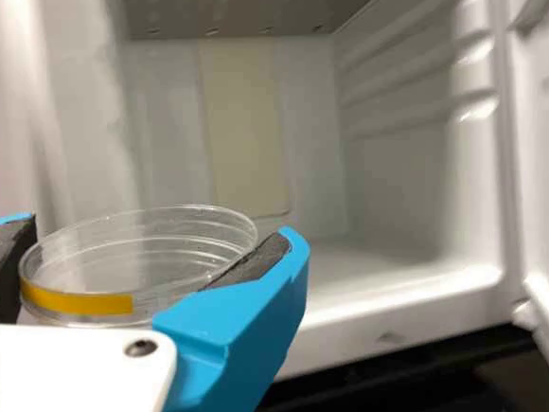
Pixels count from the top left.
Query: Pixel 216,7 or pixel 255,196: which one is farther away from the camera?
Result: pixel 255,196
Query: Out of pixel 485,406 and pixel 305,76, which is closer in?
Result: pixel 485,406
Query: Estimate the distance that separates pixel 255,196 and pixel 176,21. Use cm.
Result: 22.0cm
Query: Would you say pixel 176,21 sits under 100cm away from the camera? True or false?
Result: true
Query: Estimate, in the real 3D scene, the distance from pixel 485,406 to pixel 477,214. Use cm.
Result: 13.8cm
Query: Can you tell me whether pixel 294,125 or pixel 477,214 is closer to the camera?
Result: pixel 477,214
